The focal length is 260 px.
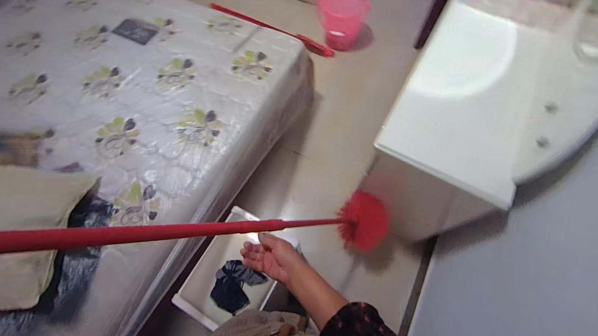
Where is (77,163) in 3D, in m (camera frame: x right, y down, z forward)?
(-0.934, -0.021, 1.088)

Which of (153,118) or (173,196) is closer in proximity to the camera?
(173,196)

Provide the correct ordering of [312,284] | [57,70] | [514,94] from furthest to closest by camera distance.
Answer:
1. [57,70]
2. [514,94]
3. [312,284]

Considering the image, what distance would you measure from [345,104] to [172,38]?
1.343 metres

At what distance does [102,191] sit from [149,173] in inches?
7.63

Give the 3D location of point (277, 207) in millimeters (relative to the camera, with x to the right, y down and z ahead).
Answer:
(-130, 237, 1539)

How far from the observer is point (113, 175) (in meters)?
1.064

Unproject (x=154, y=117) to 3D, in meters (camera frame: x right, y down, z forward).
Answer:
(-0.672, -0.236, 1.201)

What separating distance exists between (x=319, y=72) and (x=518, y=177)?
5.227 feet

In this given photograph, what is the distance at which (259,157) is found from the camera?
1.186 meters

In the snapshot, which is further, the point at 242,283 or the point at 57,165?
the point at 57,165

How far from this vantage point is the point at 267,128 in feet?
3.950

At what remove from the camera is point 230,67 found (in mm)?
1293

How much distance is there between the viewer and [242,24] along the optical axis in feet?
4.696

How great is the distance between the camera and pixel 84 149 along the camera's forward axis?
1.132m

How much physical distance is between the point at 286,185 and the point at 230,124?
581 millimetres

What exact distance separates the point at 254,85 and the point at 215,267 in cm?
81.4

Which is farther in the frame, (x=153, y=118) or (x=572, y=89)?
(x=153, y=118)

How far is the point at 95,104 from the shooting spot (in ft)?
4.126

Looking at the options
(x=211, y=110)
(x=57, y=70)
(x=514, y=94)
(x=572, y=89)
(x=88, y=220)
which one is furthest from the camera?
(x=57, y=70)

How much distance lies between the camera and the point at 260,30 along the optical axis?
4.546 ft

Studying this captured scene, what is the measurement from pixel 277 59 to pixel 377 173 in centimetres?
85.7

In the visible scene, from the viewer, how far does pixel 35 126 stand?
46.13 inches
